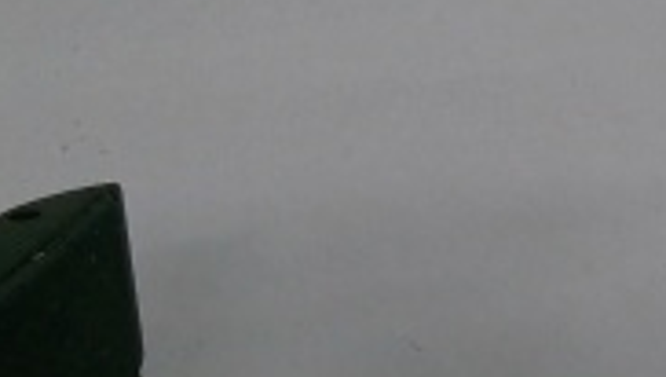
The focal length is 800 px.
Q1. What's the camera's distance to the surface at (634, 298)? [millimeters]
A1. Approximately 134 millimeters

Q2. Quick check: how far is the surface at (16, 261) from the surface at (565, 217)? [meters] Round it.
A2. Approximately 0.10 meters

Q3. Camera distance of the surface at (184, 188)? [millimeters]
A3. Approximately 138 millimeters

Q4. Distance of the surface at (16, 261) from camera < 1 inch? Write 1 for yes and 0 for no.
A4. 0

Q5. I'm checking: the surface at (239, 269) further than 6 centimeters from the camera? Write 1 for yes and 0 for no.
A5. 1

